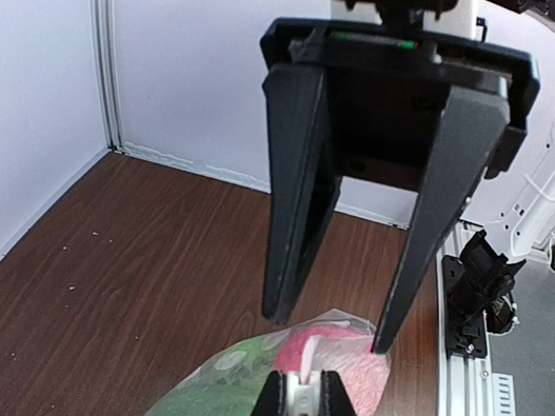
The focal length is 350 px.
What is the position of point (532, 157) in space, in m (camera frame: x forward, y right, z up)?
(0.540, 0.476, 0.094)

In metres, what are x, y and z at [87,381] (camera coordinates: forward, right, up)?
(0.365, -0.239, -0.216)

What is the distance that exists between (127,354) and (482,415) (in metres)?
0.480

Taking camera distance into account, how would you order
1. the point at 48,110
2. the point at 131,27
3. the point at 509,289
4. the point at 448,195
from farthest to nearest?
the point at 131,27 > the point at 48,110 > the point at 509,289 > the point at 448,195

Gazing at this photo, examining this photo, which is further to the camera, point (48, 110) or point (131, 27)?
point (131, 27)

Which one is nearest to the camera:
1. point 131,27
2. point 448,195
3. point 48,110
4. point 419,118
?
point 448,195

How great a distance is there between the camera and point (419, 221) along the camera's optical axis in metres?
0.089

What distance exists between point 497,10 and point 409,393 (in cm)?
57.5

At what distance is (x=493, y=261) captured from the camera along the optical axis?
399 mm

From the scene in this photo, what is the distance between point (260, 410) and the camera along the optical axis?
0.072 metres

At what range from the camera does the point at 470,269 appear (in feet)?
1.434

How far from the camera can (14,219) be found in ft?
1.705

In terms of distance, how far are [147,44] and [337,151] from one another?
2.036 ft

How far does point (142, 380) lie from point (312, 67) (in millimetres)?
417

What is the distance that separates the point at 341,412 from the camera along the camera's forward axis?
2.74 inches

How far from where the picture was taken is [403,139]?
12.3 centimetres

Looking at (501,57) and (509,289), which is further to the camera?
(509,289)

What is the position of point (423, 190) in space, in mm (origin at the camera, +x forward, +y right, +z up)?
(90, 40, 5)

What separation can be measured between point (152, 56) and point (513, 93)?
0.669 meters

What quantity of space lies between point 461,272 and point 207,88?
57.3cm

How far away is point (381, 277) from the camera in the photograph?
549 mm

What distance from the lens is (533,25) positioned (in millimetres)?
404
